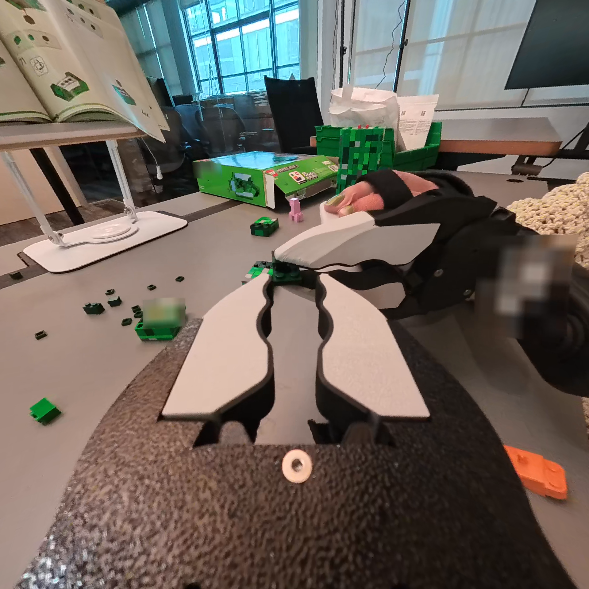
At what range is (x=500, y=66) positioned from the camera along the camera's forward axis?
281.0cm

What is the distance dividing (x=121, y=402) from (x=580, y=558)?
0.21 m

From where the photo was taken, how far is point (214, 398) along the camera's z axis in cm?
6.6

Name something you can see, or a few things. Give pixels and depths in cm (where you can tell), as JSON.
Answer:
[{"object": "bright green brick", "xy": [44, 411], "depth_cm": 17.5}, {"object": "white stand", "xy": [95, 236], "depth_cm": 42.6}, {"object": "instruction booklet", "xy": [73, 63], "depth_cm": 31.2}, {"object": "set box", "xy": [255, 178], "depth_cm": 52.3}, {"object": "green sub-assembly", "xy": [156, 331]}, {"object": "grey table", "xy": [79, 366], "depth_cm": 21.5}]

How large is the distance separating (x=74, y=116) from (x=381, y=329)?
1.573 feet

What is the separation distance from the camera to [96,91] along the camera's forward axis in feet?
1.07

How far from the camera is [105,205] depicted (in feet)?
10.06

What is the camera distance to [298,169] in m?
0.55

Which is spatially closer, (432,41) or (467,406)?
(467,406)

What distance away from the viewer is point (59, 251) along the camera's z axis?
397 millimetres

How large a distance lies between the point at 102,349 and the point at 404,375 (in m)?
0.26

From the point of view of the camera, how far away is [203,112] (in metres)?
3.36

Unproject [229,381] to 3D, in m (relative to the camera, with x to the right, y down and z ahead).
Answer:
(-0.019, 0.025, 0.071)

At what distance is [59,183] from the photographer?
1.18 metres

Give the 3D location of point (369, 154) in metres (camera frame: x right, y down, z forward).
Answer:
(0.117, -0.220, 0.388)

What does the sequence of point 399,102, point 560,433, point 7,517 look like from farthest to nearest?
point 399,102 > point 560,433 > point 7,517

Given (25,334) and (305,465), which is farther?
(25,334)

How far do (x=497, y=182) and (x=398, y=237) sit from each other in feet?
2.38
